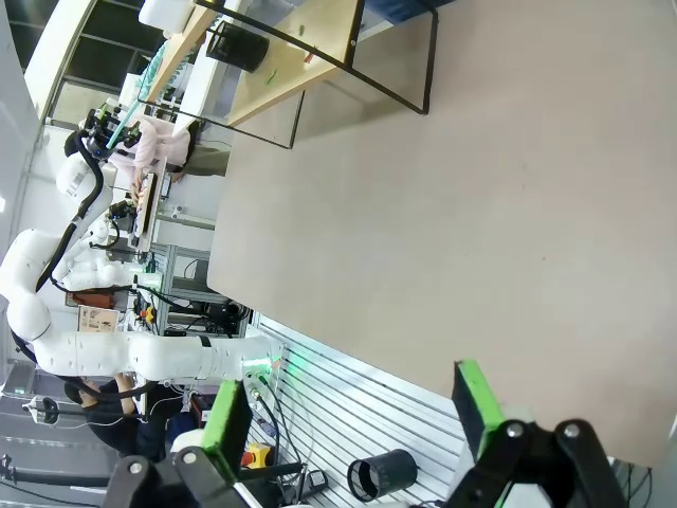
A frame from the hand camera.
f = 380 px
What's the depth to the spot at (260, 406) (cm)?
Answer:
102.7 centimetres.
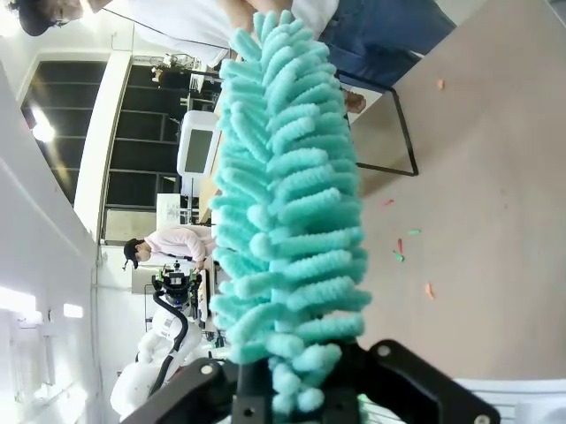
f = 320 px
What's the depth to the spot at (447, 388) (cm)?
Answer:
8.0 centimetres.
